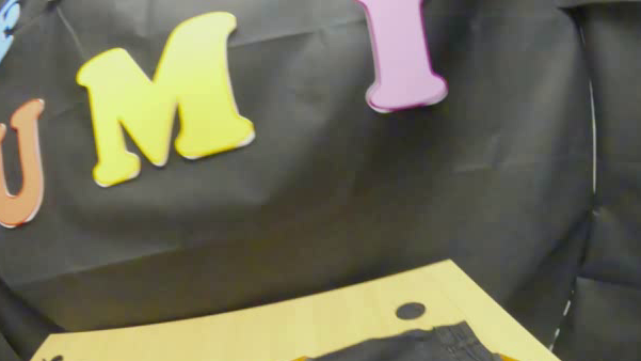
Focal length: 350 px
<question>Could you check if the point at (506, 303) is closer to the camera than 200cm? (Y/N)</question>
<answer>Y</answer>
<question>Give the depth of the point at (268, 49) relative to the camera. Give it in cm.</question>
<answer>Roughly 59.3cm.</answer>
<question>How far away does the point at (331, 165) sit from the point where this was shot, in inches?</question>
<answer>It's roughly 24.8in from the lens.</answer>
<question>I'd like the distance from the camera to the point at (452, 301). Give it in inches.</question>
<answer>I'd estimate 20.9in.</answer>
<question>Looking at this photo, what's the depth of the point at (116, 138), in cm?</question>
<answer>Estimated at 59.8cm.</answer>
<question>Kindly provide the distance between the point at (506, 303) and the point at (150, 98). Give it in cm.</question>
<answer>I'd say 93.8cm.</answer>
